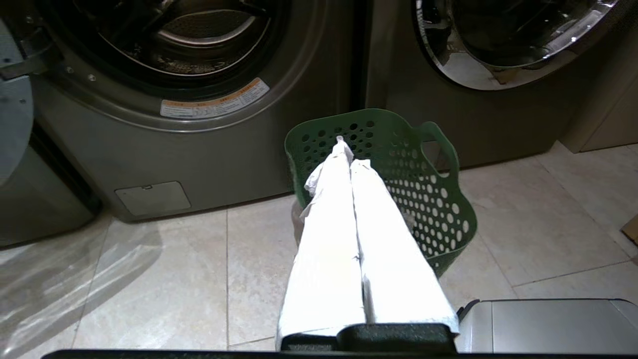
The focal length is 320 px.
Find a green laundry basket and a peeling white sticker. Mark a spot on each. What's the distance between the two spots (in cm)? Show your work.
Green laundry basket: pixel (382, 138), depth: about 78.8 cm
Peeling white sticker: pixel (216, 107), depth: about 73.8 cm
Offset in the image plane: about 39.5 cm
Depth offset = 78.8 - 73.8 = 5.0 cm
Distance = sqrt(offset in the image plane^2 + depth offset^2) = sqrt(39.5^2 + 5.0^2) = 39.8 cm
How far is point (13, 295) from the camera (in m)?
0.777
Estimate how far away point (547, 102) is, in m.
0.888
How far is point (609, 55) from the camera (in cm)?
81.7
